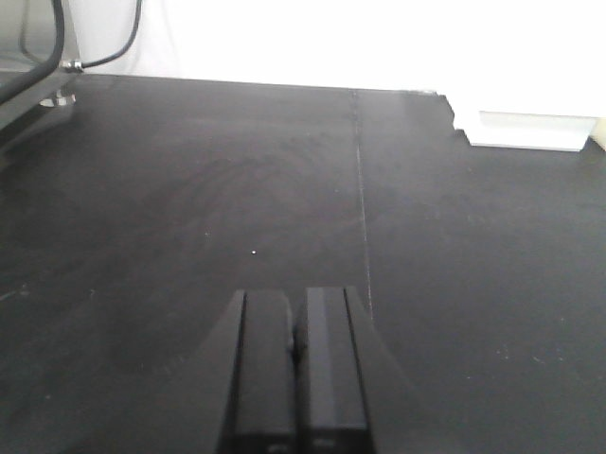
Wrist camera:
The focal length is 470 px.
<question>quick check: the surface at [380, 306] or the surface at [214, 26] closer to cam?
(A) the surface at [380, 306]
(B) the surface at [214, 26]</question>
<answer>A</answer>
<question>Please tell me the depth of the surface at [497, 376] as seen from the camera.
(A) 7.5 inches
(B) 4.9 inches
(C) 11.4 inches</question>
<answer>C</answer>
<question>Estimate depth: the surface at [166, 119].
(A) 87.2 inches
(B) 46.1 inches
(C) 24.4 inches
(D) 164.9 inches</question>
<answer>C</answer>
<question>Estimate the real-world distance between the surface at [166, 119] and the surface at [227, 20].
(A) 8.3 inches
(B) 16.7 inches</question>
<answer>A</answer>
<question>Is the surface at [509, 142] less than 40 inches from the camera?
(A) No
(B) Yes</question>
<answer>B</answer>
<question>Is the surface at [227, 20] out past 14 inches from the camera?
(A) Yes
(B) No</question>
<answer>A</answer>
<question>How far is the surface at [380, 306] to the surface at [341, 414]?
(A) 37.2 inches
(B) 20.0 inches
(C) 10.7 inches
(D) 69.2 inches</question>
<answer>C</answer>
